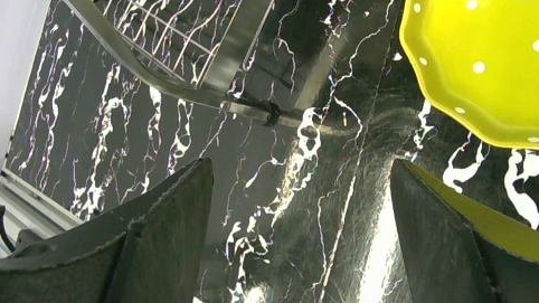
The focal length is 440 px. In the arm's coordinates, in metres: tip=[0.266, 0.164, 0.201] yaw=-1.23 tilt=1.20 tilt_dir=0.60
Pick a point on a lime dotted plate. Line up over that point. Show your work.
Lime dotted plate: at (530, 24)
Spot straight below the gripper: (455, 196)
Offset right in the image ≈ 0.062 m
Offset up in the image ≈ 0.107 m
Image right, in the arm's axes = (cos(yaw), sin(yaw)) = (cos(-1.23), sin(-1.23)) = (0.334, -0.942)
Image up, in the arm's axes = (-sin(yaw), cos(yaw)) = (0.942, 0.334)
Move = offset right × image right + offset up × image up = 0.062 × (0.334, -0.942) + 0.107 × (0.942, 0.334) = (0.122, -0.023) m
Goal = tip + move = (0.266, 0.164) + (0.122, -0.023) = (0.388, 0.141) m
Length of the move = √(0.122² + (-0.023)²) = 0.124 m
Lined up before moving (within 0.02 m)? 0.124 ≥ 0.02, so no
